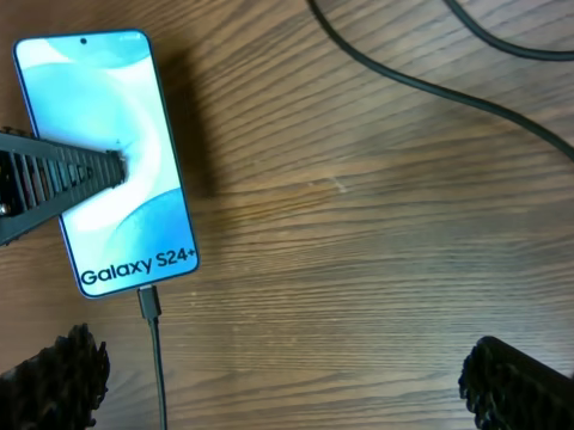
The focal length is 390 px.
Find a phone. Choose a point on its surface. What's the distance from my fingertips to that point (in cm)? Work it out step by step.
Where the fingertips would meet: pixel (293, 355), depth ≈ 9.5 cm
Phone: pixel (89, 79), depth ≈ 22.6 cm
Ahead = object depth − fingertip depth = 22.6 − 9.5 = 13.1 cm
Right of the fingertips ≈ -12.0 cm
Down from the fingertips ≈ -11.4 cm
Distance = √(ahead² + right² + down²) = √(13.1² + (-12.0)² + (-11.4)²) = 21.1 cm
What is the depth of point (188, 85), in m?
0.29
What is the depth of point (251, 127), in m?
0.28
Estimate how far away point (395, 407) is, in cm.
29.6
